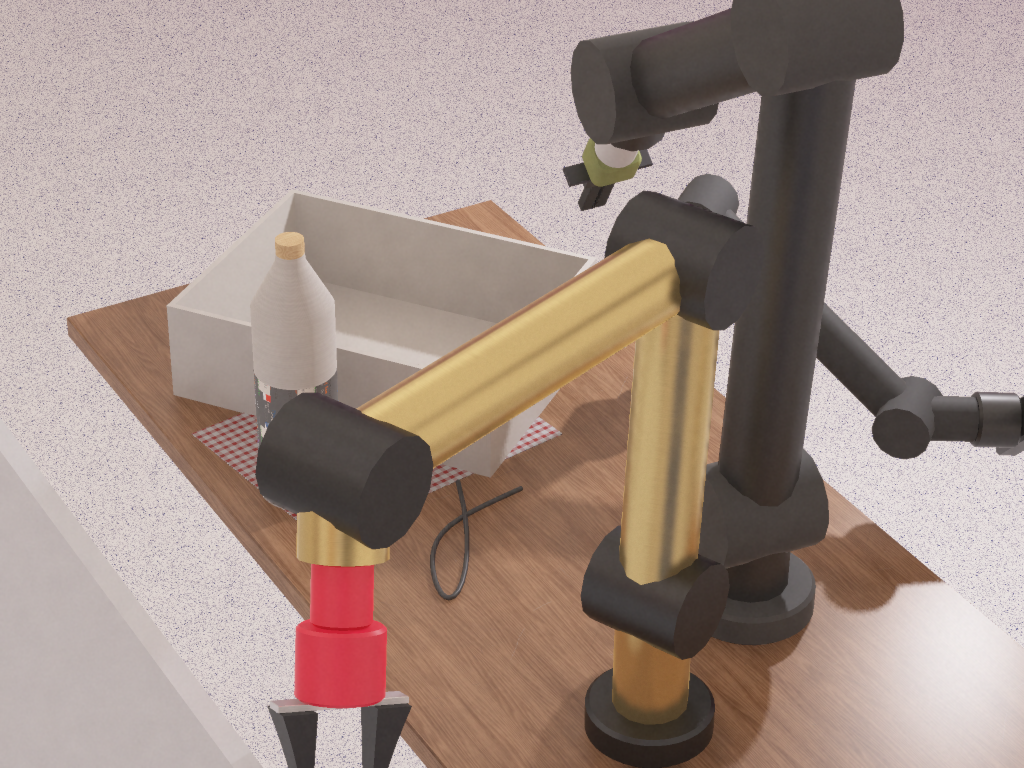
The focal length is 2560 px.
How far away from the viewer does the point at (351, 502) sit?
1.95 meters
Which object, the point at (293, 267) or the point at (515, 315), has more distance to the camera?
the point at (293, 267)
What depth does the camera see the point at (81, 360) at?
4.24 meters
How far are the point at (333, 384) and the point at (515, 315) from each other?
0.63 meters
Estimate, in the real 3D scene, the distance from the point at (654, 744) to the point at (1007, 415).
0.58 meters
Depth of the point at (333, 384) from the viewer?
2.70 meters
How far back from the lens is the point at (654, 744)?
2.39 meters
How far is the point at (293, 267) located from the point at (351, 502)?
0.71 meters
